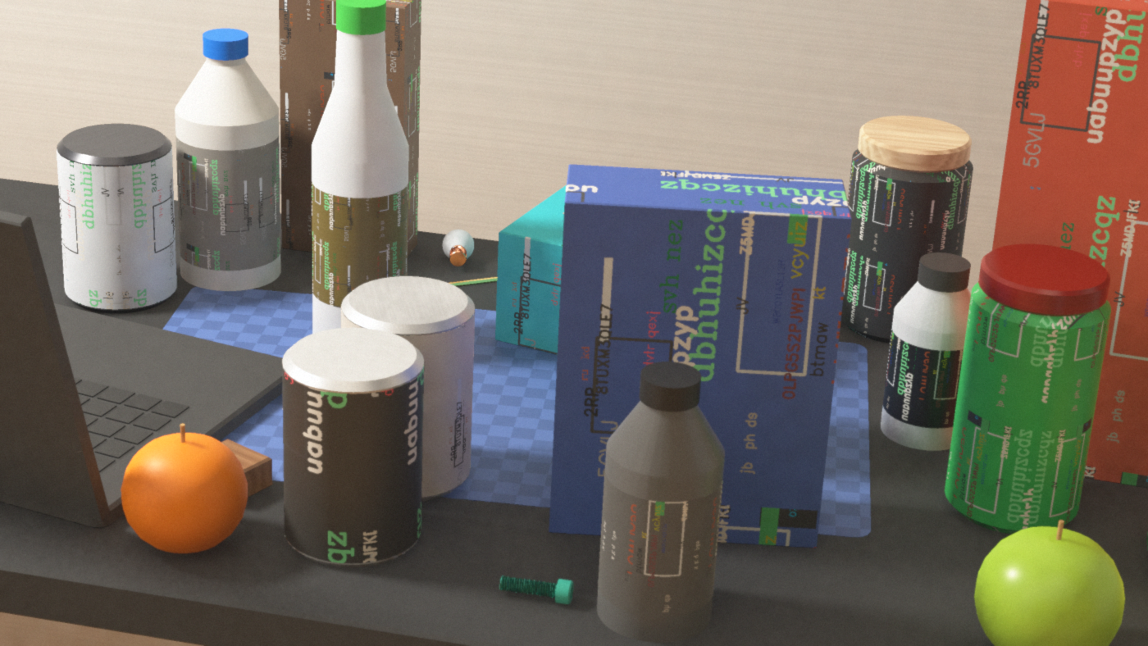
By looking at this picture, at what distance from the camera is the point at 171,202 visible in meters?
1.406

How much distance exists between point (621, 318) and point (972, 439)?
0.714 feet

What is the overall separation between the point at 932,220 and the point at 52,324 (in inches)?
23.21

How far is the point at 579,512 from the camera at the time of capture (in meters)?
1.164

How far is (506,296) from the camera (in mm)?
1379

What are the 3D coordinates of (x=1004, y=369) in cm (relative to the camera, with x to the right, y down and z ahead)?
(23.3, 2.5, 115.2)

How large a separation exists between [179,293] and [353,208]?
197 millimetres

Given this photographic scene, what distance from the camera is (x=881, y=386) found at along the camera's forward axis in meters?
1.360

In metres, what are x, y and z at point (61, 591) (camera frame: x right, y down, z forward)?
(-0.268, 0.140, 1.111)

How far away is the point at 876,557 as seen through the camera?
1.163m

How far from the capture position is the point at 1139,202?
3.885 feet

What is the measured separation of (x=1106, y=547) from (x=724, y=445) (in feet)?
0.747

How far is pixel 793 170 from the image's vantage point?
170.3 centimetres

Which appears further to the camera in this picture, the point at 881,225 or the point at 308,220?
the point at 308,220

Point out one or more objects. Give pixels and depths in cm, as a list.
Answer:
- jar [1028, 387]: 115.0 cm
- bulb [457, 246]: 149.7 cm

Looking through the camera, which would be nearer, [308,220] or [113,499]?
[113,499]

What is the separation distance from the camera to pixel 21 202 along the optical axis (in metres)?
1.579
